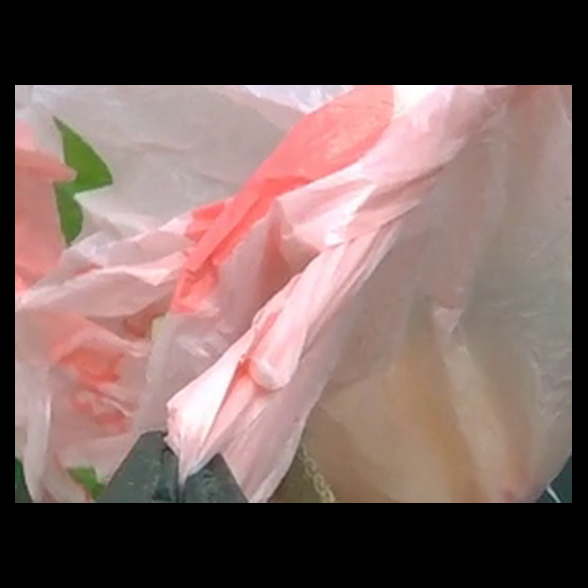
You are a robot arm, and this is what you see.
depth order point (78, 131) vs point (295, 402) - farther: point (78, 131)
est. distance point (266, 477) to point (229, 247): 42 mm
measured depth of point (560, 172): 225 mm
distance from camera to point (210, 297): 156 mm
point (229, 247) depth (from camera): 157 mm
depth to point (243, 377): 140 mm
